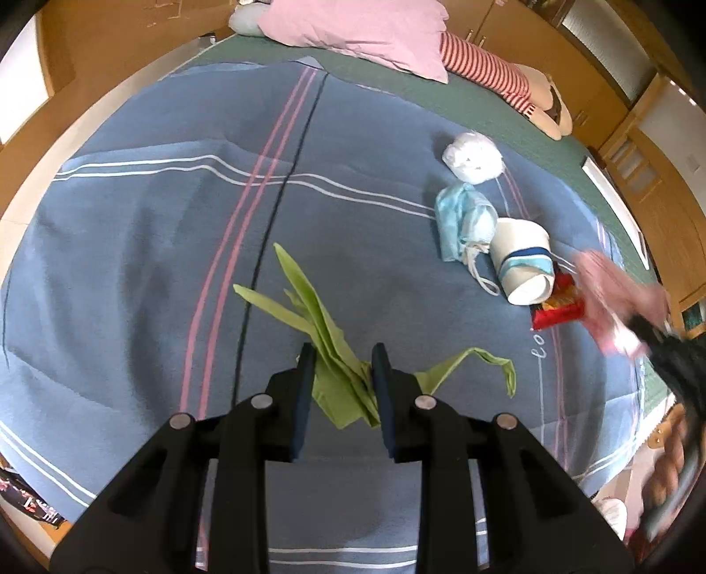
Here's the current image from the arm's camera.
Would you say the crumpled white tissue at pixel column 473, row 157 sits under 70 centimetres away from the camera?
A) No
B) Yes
B)
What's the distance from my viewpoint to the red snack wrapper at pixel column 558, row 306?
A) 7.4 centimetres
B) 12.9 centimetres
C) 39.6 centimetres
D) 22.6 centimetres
D)
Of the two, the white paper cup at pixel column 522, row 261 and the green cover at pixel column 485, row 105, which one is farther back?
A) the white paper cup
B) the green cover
B)
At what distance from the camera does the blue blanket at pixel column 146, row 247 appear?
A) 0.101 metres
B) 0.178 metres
B)
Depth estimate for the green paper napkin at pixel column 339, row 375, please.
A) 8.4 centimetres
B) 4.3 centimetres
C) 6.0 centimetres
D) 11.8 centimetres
D)
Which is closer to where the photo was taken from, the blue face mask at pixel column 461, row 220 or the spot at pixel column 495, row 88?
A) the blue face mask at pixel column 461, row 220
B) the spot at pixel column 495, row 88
A)
